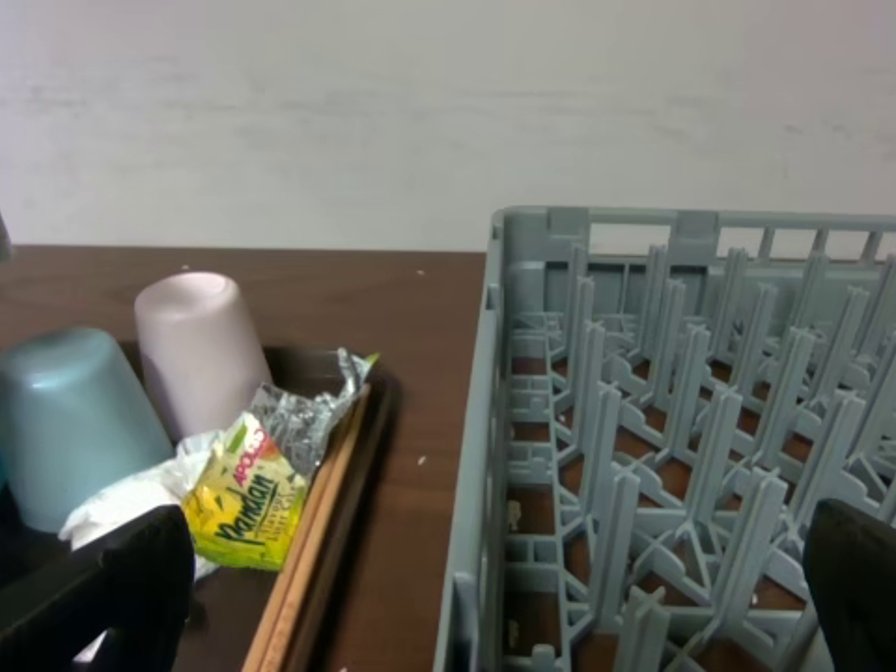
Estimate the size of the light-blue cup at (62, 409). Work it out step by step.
Real span: about 8.1 cm
Endpoints: (30, 340), (100, 490)
Span in pixels = sqrt((100 - 30)^2 + (490 - 340)^2) = 166 px
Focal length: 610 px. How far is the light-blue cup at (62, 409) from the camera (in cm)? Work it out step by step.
Depth = focal length * real span / span in pixels = 610 * 8.1 / 166 = 29.8 cm
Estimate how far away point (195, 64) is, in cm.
53.1
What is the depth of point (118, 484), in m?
0.30
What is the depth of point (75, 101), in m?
0.55
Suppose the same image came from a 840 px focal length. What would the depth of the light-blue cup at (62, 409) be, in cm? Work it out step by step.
Depth = focal length * real span / span in pixels = 840 * 8.1 / 166 = 41.0 cm
